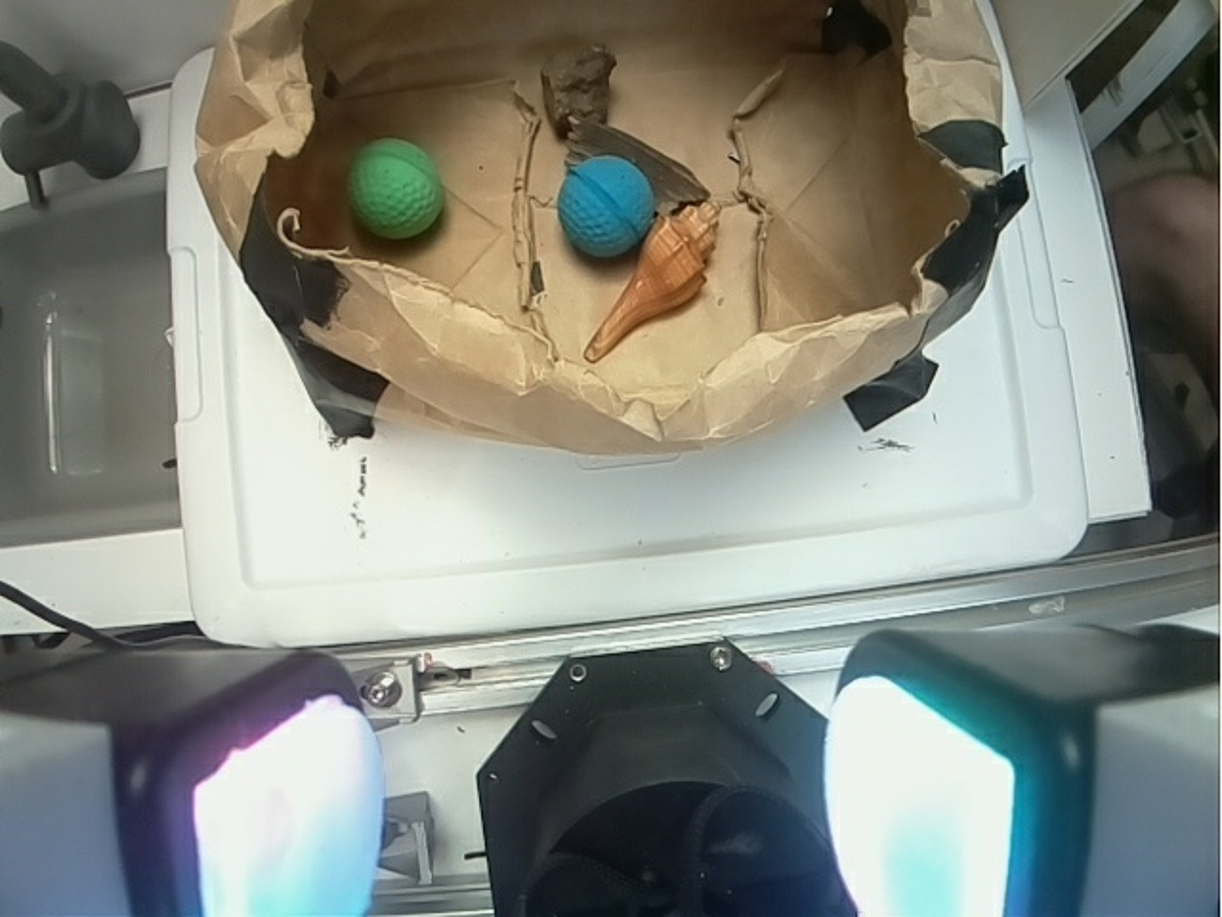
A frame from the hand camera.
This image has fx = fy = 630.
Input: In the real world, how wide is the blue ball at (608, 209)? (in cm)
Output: 4.0 centimetres.
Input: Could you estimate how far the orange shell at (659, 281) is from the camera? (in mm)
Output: 269 millimetres.
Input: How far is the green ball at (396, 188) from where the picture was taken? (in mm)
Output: 253 millimetres.
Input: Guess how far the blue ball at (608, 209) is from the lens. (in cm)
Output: 25.1 centimetres.
